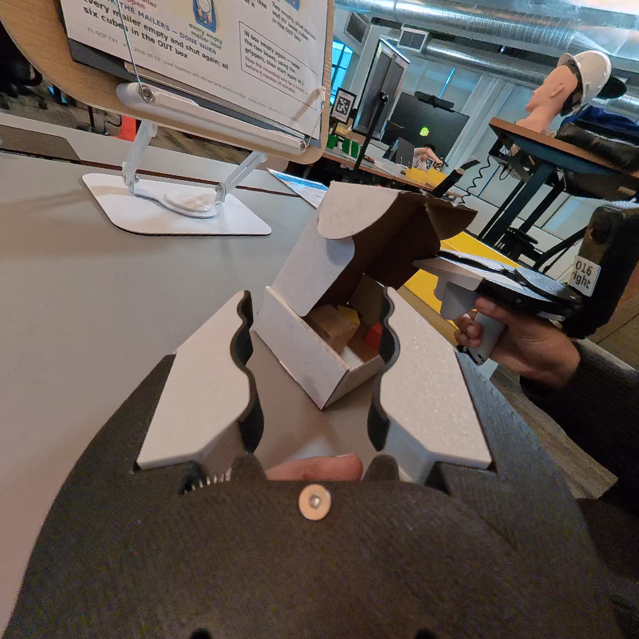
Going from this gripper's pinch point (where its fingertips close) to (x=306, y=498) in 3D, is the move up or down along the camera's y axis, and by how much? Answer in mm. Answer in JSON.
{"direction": "down", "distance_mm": 49}

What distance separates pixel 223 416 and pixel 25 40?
0.306 m

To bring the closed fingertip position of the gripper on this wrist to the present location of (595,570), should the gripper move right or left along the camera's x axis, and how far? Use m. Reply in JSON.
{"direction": "right", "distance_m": 0.047}

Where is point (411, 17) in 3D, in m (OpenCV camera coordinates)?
(1.637, -5.393, 4.787)

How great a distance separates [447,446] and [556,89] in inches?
82.52

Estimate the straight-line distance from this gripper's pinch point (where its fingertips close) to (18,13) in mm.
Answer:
280

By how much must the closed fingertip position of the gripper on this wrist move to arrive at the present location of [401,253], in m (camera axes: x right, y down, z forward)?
(0.086, -0.055, 0.129)

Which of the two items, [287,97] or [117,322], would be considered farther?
[287,97]

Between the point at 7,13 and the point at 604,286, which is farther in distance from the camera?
the point at 604,286

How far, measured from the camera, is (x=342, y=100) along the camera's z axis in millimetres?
3265

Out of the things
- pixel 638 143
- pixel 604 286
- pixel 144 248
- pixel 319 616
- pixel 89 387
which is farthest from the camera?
pixel 638 143

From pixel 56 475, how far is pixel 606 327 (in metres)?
4.562

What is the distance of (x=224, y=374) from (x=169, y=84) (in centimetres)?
30.2

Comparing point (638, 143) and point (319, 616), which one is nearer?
point (319, 616)

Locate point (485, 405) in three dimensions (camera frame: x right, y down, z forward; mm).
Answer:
(45, 24, 74)

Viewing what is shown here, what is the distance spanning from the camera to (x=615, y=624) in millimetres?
40

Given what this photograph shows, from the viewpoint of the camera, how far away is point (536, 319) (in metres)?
0.267

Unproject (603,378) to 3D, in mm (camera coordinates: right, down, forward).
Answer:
(289, 60, 273)

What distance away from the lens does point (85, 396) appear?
16.6cm

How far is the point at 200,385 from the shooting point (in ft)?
0.260

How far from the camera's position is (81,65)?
0.677 feet

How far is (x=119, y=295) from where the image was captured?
235mm

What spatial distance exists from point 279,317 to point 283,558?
19.4 centimetres

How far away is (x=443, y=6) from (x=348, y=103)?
10.122 ft

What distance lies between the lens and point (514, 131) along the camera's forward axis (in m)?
1.369

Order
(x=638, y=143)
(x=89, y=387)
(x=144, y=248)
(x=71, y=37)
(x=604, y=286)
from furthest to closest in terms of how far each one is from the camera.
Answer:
(x=638, y=143)
(x=144, y=248)
(x=604, y=286)
(x=71, y=37)
(x=89, y=387)

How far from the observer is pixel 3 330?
177 mm
